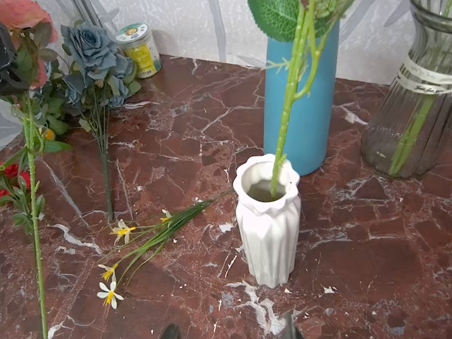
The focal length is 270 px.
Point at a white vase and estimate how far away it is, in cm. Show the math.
Location: (267, 220)
Edge pixels: (237, 222), (299, 219)
Size in the image = √((299 - 237)² + (222 - 219)²) = 62 px
Real size ≈ 5.4 cm
Distance = focal length · real size / size in the image = 270 · 5.4 / 62 = 23.5 cm
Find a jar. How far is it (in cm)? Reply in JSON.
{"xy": [136, 42], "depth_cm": 59.4}
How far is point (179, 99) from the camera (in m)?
0.589
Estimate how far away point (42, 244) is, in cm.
43.1
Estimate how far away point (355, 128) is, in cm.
46.6
